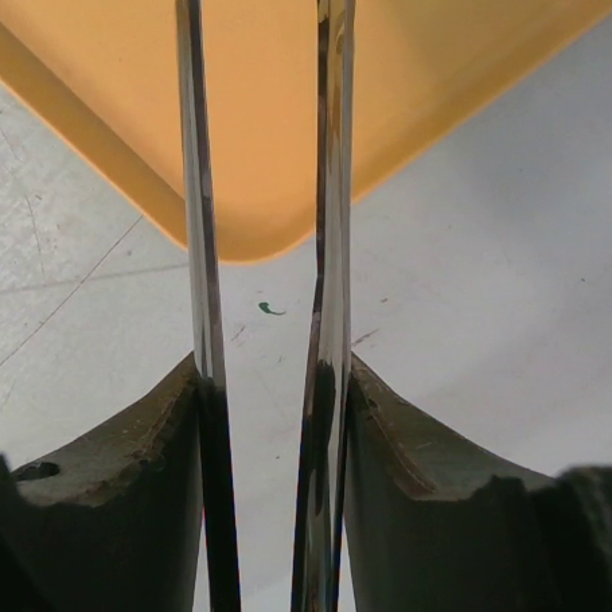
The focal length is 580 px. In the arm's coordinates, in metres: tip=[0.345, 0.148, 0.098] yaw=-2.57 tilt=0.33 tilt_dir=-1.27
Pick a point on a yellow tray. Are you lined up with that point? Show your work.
Yellow tray: pixel (67, 30)
Spot straight below the gripper: (250, 213)
Gap right in the picture ≈ -0.057 m
Gap up in the picture ≈ 0.067 m
Picture right, in the arm's axes = (cos(yaw), sin(yaw)) = (cos(-2.57), sin(-2.57)) = (-0.841, -0.541)
Picture up, in the arm's axes = (-sin(yaw), cos(yaw)) = (0.541, -0.841)
Move = gap right · picture right + gap up · picture up = -0.057 · (-0.841, -0.541) + 0.067 · (0.541, -0.841) = (0.084, -0.026) m
Goal = tip + move = (0.345, 0.148) + (0.084, -0.026) = (0.429, 0.122) m
Length of the move = √(0.084² + (-0.026)²) = 0.088 m
Lined up (within 0.02 m)? 0.088 ≥ 0.02, so no
